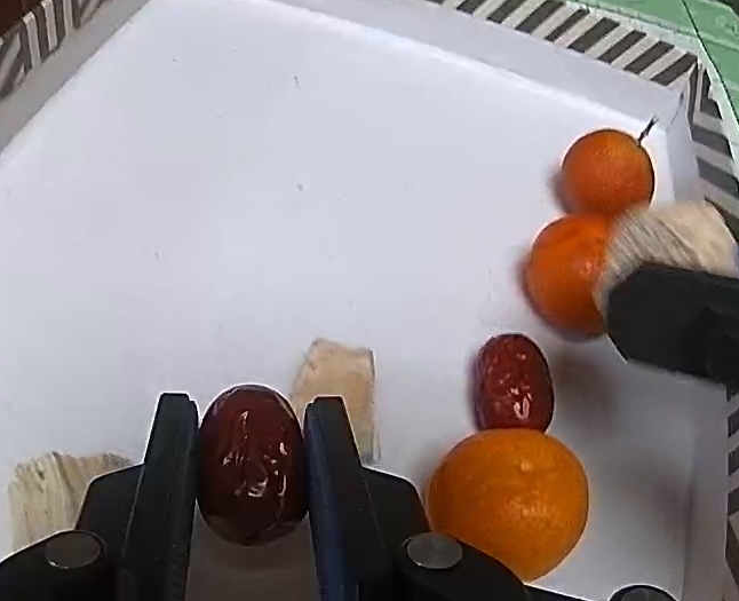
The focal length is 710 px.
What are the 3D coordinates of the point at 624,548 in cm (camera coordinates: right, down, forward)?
(6.3, 6.0, 15.7)

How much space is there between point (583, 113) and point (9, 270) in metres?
0.215

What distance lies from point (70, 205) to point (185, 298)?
4.7 cm

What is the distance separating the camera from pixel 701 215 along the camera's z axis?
0.125 m

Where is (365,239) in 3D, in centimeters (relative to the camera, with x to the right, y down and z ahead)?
(-0.1, -1.7, 20.2)

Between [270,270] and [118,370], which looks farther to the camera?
[270,270]

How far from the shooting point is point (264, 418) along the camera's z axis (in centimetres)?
11.6

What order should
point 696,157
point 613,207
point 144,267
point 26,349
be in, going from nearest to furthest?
point 26,349 < point 144,267 < point 613,207 < point 696,157

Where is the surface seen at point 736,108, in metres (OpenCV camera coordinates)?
(0.179, -0.087, 0.297)

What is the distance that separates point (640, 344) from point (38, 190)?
16.4 centimetres

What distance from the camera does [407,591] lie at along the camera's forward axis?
7.8cm

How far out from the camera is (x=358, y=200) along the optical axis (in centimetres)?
21.1

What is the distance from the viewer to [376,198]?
213 millimetres

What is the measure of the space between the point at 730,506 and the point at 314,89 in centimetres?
18.7

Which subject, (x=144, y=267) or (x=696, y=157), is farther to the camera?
(x=696, y=157)

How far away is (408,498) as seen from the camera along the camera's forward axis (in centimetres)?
9.7

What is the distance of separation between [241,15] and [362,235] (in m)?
0.122

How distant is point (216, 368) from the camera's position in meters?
0.167

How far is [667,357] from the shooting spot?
0.114m

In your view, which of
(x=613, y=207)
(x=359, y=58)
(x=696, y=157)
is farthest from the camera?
(x=359, y=58)

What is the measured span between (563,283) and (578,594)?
0.079 m

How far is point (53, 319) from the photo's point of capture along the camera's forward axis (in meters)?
0.164

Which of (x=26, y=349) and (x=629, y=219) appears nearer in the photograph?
(x=629, y=219)
